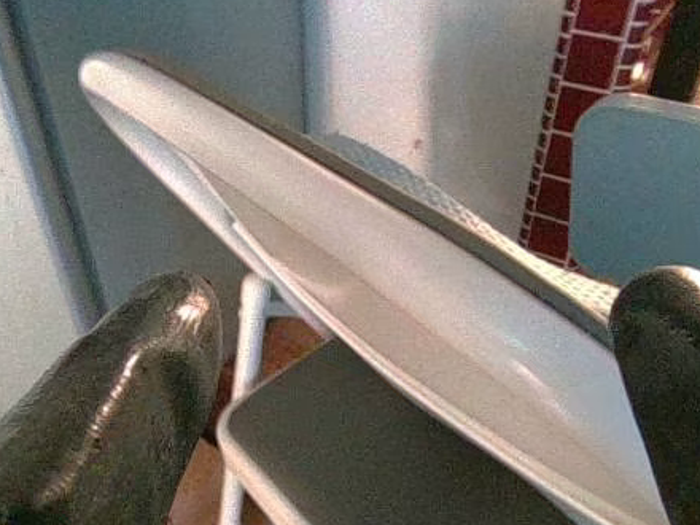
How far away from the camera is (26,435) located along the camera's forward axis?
62mm

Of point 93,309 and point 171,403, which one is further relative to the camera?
point 93,309

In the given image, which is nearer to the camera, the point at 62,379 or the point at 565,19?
the point at 62,379

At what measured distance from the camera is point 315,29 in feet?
2.669

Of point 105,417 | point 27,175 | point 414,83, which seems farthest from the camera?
point 414,83

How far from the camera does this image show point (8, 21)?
472 mm

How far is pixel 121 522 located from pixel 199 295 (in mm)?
38

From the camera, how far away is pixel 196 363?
0.090 meters

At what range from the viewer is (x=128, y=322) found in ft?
0.270

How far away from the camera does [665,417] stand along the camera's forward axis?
8.4cm

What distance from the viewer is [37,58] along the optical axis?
0.500m

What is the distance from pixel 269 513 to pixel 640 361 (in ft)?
1.620

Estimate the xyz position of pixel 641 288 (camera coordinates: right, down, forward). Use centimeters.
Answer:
(4.4, 0.4, 9.3)

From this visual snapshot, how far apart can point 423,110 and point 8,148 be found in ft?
1.531

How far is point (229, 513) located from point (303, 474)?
235mm

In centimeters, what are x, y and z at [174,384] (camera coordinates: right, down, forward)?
(-2.3, 1.6, 8.2)

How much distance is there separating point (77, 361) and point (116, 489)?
0.050ft

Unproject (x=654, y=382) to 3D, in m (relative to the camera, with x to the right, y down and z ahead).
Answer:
(0.043, 0.017, 0.087)

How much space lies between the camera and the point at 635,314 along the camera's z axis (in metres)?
0.093

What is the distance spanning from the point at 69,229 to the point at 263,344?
20.9 centimetres

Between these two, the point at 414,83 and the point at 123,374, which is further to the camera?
the point at 414,83

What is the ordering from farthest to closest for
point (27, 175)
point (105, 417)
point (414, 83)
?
point (414, 83)
point (27, 175)
point (105, 417)

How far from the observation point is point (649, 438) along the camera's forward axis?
0.089m
